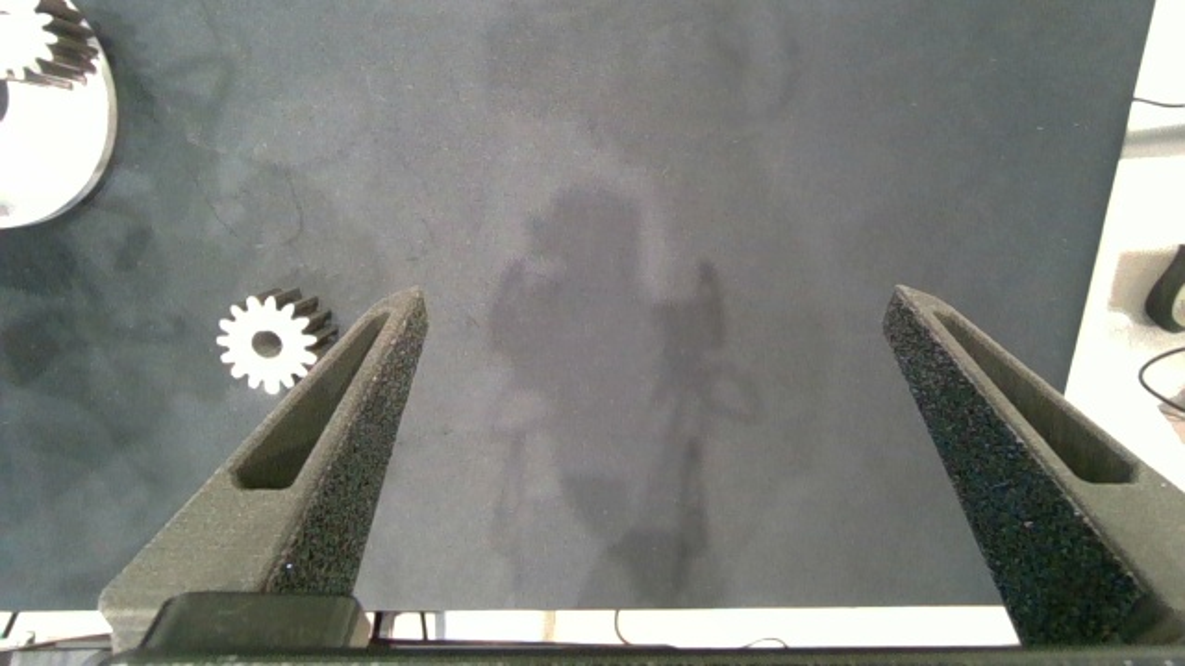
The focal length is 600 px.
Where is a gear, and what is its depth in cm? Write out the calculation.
Pixel: (278, 330)
Edge pixels: (235, 376), (306, 298)
Span in pixels = sqrt((306 - 235)^2 + (376 - 298)^2) = 105 px
Actual span: about 5.3 cm
Distance = focal length * actual span / span in pixels = 600 * 5.3 / 105 = 30.3 cm
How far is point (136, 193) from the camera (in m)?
0.31
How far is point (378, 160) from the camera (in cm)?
31.6
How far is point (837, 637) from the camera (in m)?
0.40
